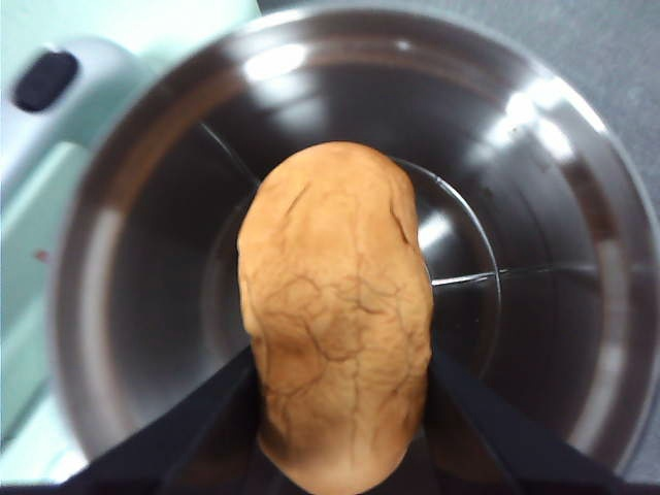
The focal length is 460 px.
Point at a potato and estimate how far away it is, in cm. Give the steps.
Pixel: (335, 321)
Endpoints: (247, 331), (432, 306)
Span in the image = √((432 − 247)² + (331 − 306)²) = 187 px
Actual span ≈ 4.0 cm
Distance from the camera = focal length × actual span ÷ span in the image = 460 × 4.0 ÷ 187 = 9.8 cm
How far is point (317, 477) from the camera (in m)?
0.101
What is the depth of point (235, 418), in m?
0.096
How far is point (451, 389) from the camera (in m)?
0.093
